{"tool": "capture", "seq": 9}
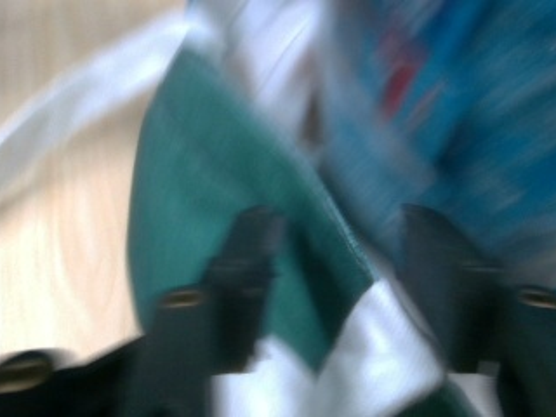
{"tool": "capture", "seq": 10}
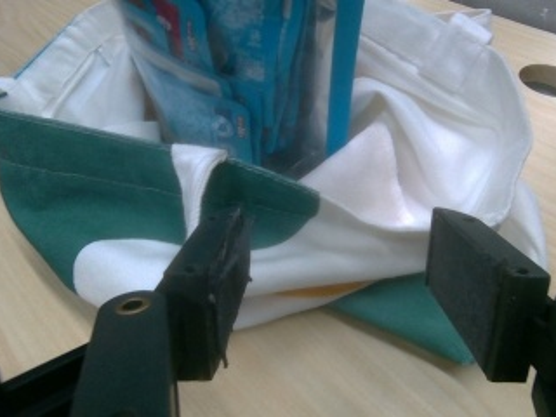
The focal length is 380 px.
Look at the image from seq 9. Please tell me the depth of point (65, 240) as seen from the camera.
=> 20.7 centimeters
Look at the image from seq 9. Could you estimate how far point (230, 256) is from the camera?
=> 8.0 centimeters
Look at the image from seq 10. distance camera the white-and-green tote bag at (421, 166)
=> 19.8 centimeters
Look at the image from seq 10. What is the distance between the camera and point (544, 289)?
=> 6.6 centimeters
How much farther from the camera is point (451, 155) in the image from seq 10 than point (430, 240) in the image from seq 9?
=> 11.9 centimeters
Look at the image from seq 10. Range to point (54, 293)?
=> 21.6 centimeters
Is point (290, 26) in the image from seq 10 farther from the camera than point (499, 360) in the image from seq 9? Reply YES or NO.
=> YES
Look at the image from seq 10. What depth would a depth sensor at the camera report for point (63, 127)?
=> 17.0 centimeters
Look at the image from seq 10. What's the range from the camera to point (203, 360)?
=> 7.3 centimeters
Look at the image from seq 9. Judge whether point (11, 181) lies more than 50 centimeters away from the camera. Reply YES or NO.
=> NO
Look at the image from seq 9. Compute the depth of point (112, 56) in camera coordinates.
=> 26.5 centimeters
